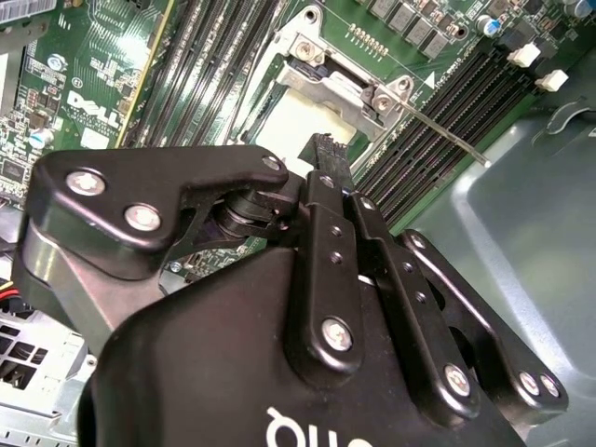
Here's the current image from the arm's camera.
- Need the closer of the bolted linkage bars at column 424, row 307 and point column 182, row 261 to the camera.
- The bolted linkage bars at column 424, row 307.
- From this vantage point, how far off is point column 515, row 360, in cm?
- About 9.4 cm.
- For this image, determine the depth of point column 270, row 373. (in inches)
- About 2.5 in.
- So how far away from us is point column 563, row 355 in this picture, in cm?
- About 13.4 cm.
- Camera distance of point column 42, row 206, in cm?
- About 6.8 cm.
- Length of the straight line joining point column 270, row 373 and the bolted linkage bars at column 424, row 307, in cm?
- About 4.4 cm.
